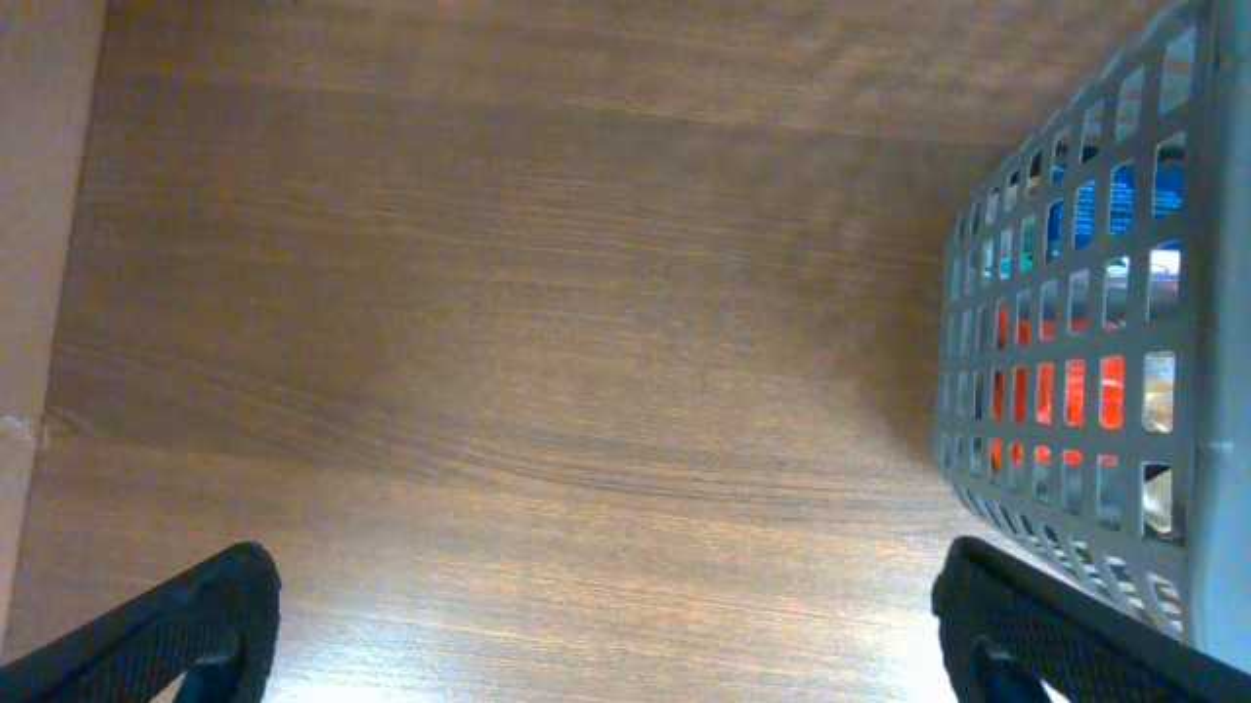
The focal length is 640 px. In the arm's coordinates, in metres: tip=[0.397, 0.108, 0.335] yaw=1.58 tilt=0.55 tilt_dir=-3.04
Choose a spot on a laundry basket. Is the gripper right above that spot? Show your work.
Laundry basket: pixel (1140, 137)
Spot straight below the gripper: (653, 447)
Gap right in the picture ~ 0.159 m
Gap up in the picture ~ 0.115 m
Picture right, in the arm's axes = (cos(yaw), sin(yaw)) = (cos(1.58), sin(1.58)) = (-0.009, 1.000)
Picture up, in the arm's axes = (-sin(yaw), cos(yaw)) = (-1.000, -0.009)
Move = gap right * picture right + gap up * picture up = 0.159 * (-0.009, 1.000) + 0.115 * (-1.000, -0.009) = (-0.116, 0.158) m
Goal = tip + move = (0.397, 0.108) + (-0.116, 0.158) = (0.281, 0.266) m
Distance to move = sqrt((-0.116)**2 + 0.158**2) = 0.196 m
Lined up (within 0.02 m)? 0.196 >= 0.02, so no
